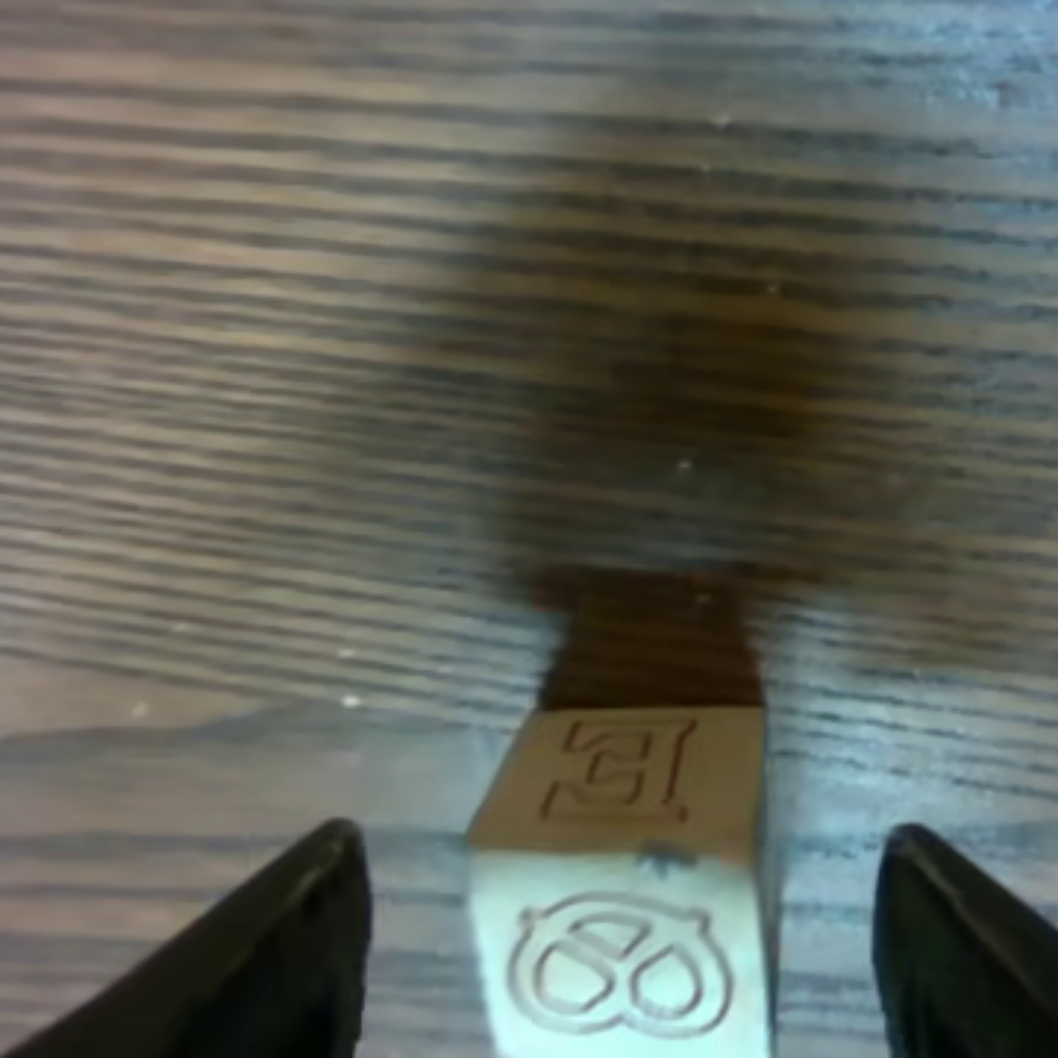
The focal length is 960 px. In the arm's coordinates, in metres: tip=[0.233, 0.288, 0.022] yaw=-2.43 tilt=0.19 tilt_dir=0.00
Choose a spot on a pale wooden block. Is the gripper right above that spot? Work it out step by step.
Pale wooden block: pixel (633, 771)
Going straight down, the gripper lands at: (615, 875)
Gap right in the picture ≈ 0.001 m
Gap up in the picture ≈ 0.006 m
Picture right, in the arm's axes = (cos(yaw), sin(yaw)) = (cos(-2.43), sin(-2.43)) = (-0.757, -0.653)
Picture up, in the arm's axes = (-sin(yaw), cos(yaw)) = (0.653, -0.757)
Move = gap right × picture right + gap up × picture up = 0.001 × (-0.757, -0.653) + 0.006 × (0.653, -0.757) = (0.003, -0.005) m
Goal = tip + move = (0.233, 0.288) + (0.003, -0.005) = (0.236, 0.283) m
Distance to move = √(0.003² + (-0.005)²) = 0.006 m
Lined up (within 0.02 m)? 0.006 < 0.02, so yes
